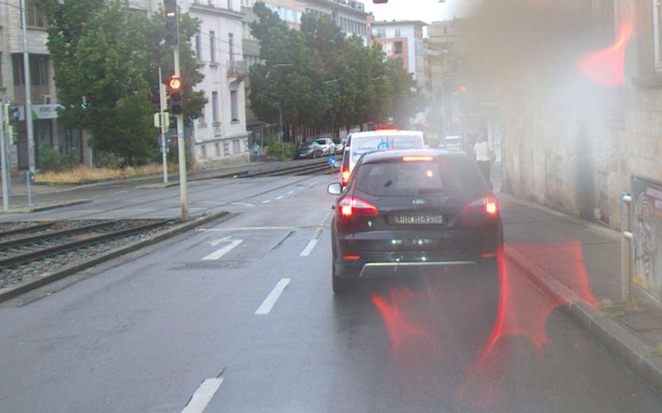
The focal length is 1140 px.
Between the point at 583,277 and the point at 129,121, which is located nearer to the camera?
the point at 583,277

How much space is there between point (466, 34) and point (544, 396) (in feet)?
86.1

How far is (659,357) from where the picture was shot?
718 centimetres

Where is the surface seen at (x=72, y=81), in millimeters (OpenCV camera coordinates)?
(-13869, -6443, 62220)

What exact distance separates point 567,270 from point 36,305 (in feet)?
18.2

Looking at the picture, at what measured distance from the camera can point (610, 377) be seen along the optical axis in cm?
730

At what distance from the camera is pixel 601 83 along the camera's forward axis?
710 inches

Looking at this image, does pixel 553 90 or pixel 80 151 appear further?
pixel 80 151

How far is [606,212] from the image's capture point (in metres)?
18.4

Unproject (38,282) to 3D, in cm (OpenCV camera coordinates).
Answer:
(-338, 83, 1351)

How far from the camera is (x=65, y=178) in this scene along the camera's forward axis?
5879cm

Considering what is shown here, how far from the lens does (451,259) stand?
1100 cm

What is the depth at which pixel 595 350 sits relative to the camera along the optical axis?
27.1 ft

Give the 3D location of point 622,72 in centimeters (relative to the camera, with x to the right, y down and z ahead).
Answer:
(427, -186, 1632)

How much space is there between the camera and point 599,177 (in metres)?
18.6

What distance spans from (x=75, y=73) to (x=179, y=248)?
44185 millimetres

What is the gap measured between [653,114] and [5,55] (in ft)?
176

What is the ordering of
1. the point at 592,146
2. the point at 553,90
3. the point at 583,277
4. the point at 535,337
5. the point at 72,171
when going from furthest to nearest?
the point at 72,171 > the point at 553,90 > the point at 592,146 > the point at 583,277 > the point at 535,337

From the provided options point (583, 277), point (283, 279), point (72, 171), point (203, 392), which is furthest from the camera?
point (72, 171)

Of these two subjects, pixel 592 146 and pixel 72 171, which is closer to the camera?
pixel 592 146

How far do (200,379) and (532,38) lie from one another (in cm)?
1969

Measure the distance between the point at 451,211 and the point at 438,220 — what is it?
15 centimetres

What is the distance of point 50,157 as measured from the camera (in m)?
60.6
